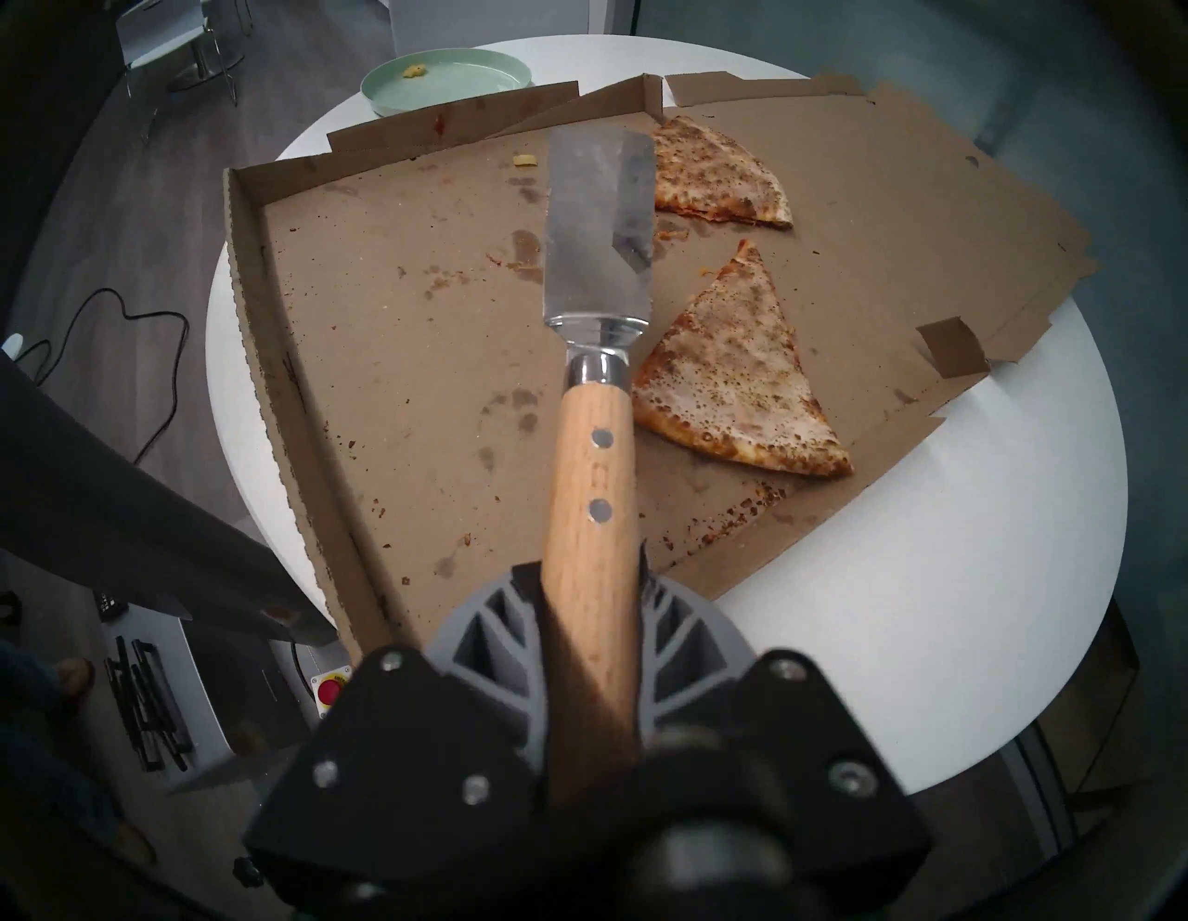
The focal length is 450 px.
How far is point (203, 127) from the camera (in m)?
1.745
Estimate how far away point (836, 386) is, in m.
0.297
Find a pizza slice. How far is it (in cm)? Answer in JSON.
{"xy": [719, 385], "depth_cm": 26.6}
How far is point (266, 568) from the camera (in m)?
0.528
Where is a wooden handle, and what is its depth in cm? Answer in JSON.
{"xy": [591, 551], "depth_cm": 10.0}
